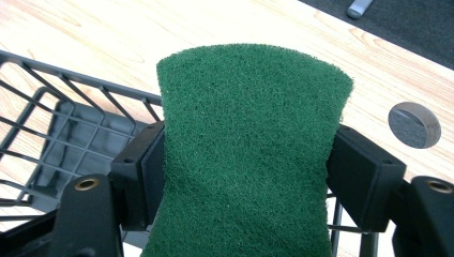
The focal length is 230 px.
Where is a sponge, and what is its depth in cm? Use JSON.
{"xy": [254, 97], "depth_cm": 7.9}
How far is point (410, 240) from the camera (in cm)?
6.0
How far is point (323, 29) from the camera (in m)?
0.271
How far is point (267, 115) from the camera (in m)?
0.079
